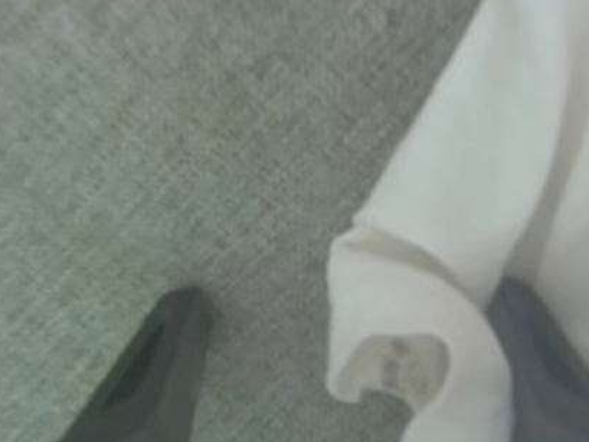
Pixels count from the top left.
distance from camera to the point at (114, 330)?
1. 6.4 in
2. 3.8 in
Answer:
2. 3.8 in
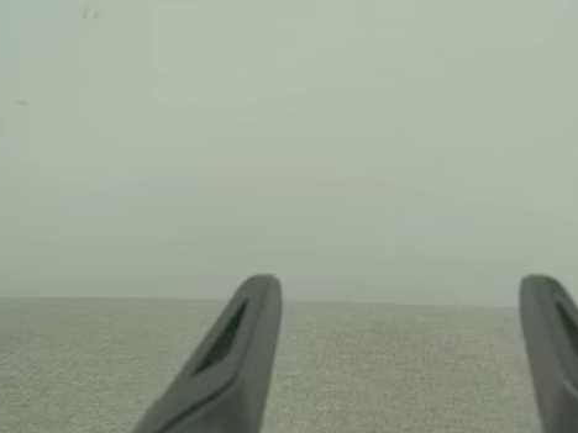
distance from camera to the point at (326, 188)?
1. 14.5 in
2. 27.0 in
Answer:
2. 27.0 in
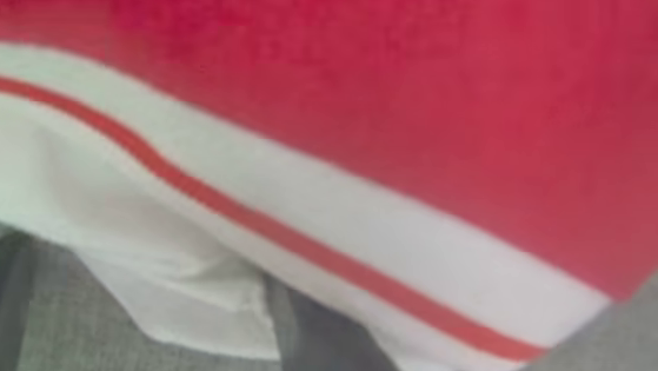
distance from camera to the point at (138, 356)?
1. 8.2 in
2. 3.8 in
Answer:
2. 3.8 in
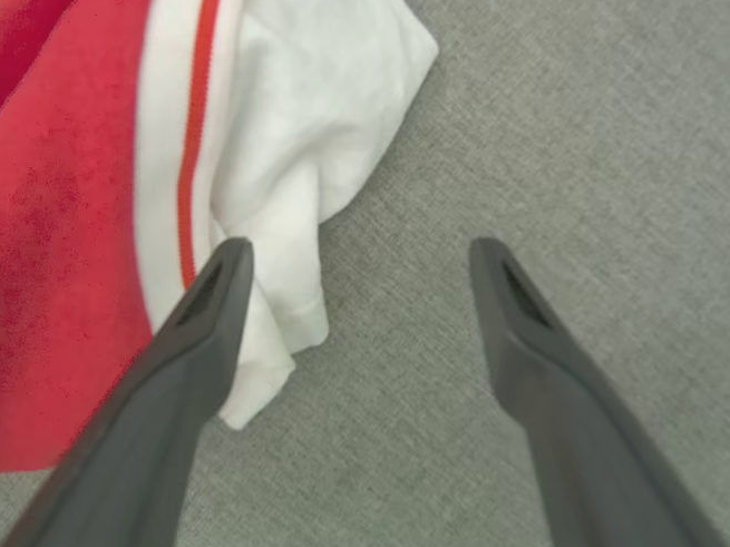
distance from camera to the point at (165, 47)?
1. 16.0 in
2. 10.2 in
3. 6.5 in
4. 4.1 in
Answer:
4. 4.1 in
